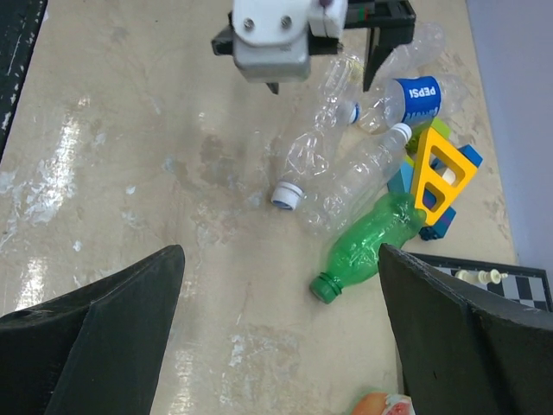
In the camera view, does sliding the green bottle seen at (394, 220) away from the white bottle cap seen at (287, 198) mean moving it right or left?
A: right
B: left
A
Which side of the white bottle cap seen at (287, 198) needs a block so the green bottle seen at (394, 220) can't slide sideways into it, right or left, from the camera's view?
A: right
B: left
A
